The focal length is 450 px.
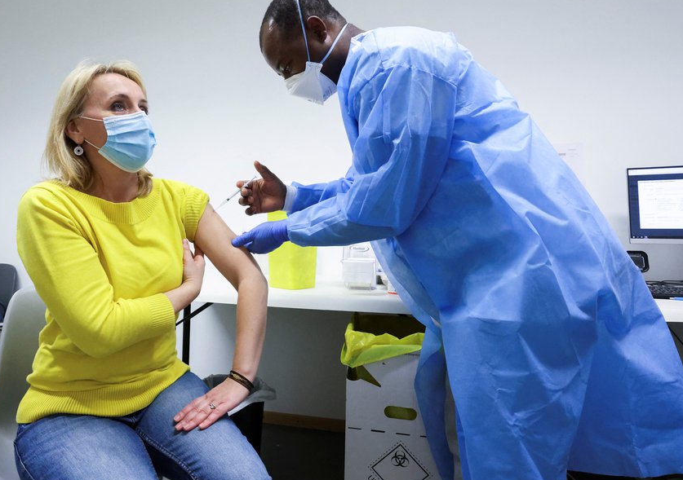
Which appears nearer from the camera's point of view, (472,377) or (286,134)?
(472,377)

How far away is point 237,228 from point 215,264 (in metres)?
1.21

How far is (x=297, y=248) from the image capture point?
5.99 ft

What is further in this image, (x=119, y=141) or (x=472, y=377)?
(x=119, y=141)

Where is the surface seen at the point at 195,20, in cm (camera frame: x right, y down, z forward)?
(-83, -124, 252)

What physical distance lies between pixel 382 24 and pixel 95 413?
211 centimetres

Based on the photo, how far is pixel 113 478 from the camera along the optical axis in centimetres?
77

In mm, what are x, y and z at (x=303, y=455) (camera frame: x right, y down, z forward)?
(-173, 968, 2000)

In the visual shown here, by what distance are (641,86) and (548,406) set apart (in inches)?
71.7

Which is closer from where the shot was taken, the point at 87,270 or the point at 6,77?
the point at 87,270

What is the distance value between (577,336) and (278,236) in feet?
2.26

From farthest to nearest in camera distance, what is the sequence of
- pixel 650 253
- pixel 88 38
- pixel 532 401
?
pixel 88 38, pixel 650 253, pixel 532 401

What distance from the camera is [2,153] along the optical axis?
2.87m

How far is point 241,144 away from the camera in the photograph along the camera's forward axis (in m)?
2.44

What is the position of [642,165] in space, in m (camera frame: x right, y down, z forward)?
(1.34, -0.33, 2.03)

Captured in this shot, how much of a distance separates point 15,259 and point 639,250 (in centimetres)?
352

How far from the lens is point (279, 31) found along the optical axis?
107 cm

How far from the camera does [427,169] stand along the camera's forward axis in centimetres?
91

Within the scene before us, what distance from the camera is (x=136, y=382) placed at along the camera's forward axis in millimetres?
966

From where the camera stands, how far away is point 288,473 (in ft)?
6.05

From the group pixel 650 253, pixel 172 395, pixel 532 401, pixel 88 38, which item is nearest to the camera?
pixel 532 401

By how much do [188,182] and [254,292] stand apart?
1582 mm

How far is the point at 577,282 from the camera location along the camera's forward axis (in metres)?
0.89
